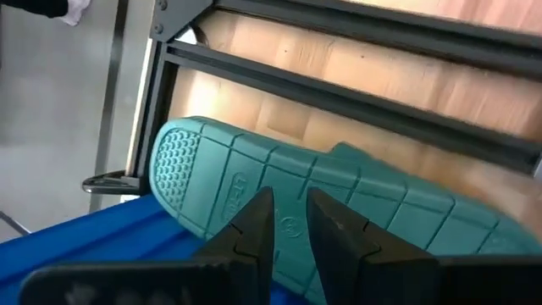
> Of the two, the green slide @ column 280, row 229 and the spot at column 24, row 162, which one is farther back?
The spot at column 24, row 162
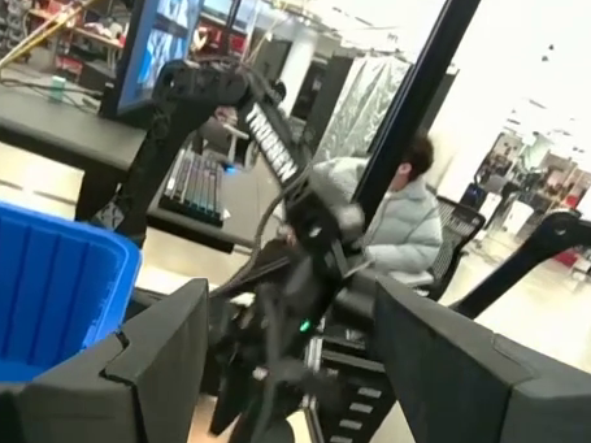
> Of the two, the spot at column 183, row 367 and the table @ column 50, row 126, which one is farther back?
The table @ column 50, row 126
